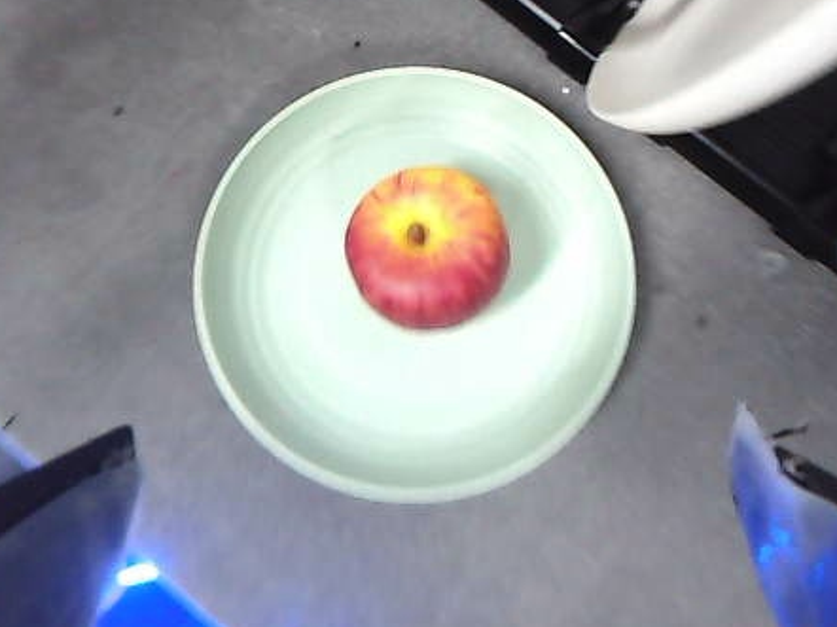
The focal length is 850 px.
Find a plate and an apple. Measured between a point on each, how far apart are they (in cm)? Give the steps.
Plate: at (385, 412), depth ≈ 39.6 cm
Apple: at (427, 243), depth ≈ 34.0 cm
Offset across the image ≈ 7.8 cm
Depth offset = 39.6 − 34.0 = 5.6 cm
Total distance = √(offset across the image² + depth offset²) = √(7.8² + 5.6²) = 9.6 cm
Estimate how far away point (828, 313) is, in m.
0.407
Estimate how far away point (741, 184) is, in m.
0.402
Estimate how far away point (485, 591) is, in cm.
39.2
